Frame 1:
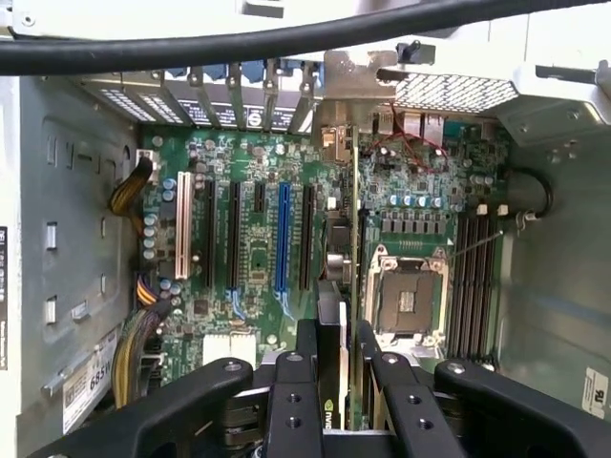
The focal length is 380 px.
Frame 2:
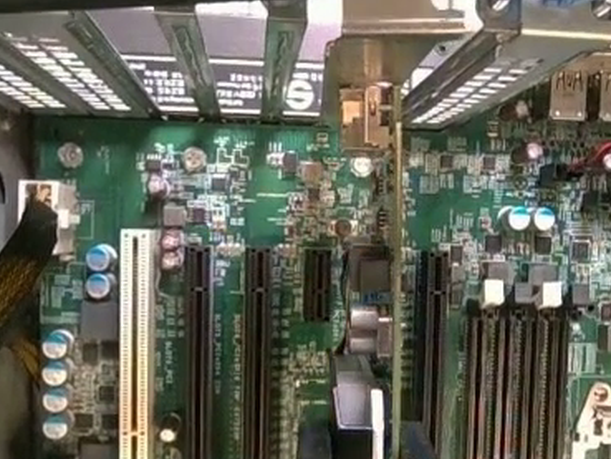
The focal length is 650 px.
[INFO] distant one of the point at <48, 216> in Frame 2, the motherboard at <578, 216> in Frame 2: the motherboard at <578, 216> in Frame 2
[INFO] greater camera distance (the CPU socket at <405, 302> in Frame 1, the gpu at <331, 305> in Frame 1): the CPU socket
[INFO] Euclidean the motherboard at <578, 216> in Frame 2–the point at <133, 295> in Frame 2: 0.16m
